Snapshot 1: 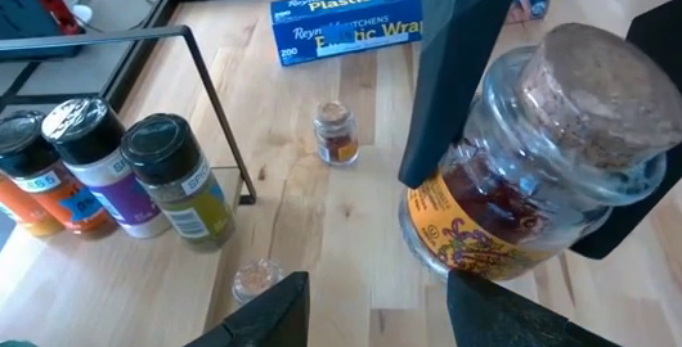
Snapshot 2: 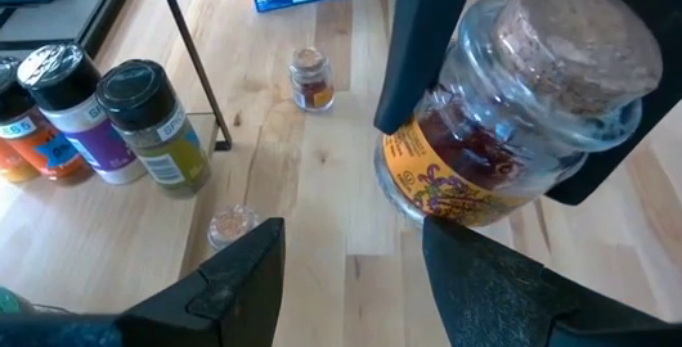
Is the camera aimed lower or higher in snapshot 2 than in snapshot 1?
lower
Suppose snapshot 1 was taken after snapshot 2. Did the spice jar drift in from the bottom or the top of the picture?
the top
